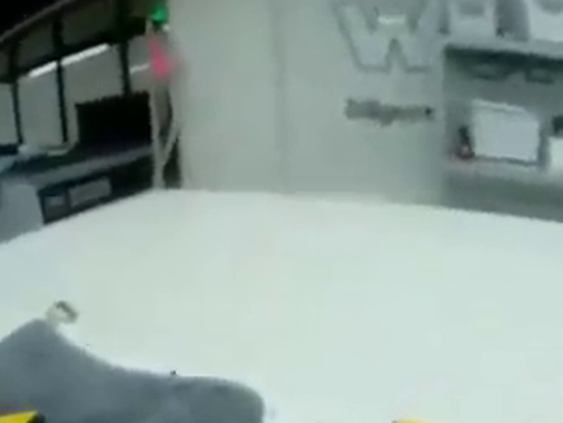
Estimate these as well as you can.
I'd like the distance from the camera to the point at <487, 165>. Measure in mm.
Depth: 1759 mm.
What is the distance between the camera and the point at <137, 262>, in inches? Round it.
It's about 19 in away.
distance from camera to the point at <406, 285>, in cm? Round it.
Estimated at 40 cm.
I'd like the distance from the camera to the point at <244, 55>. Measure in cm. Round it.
I'd say 246 cm.
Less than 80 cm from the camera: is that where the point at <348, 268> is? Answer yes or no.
yes
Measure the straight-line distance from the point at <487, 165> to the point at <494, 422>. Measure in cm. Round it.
They're about 182 cm apart.
